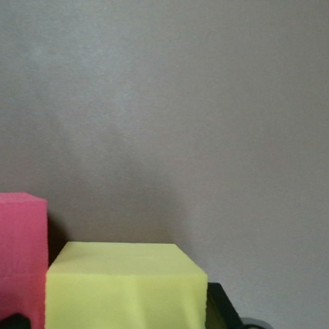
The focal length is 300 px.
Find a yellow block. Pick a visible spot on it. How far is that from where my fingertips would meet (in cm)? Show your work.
Where the fingertips would meet: at (116, 302), depth ≈ 16.4 cm
Yellow block: at (126, 305), depth ≈ 11.5 cm
Forward = object depth - fingertip depth = 11.5 - 16.4 = -4.9 cm
Right of the fingertips ≈ 0.7 cm
Down from the fingertips ≈ -1.7 cm
Straight-line distance = sqrt(forward^2 + right^2 + down^2) = sqrt((-4.9)^2 + 0.7^2 + (-1.7)^2) = 5.2 cm
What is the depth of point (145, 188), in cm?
17.5
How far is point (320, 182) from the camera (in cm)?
18.4
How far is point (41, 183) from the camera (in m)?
0.170
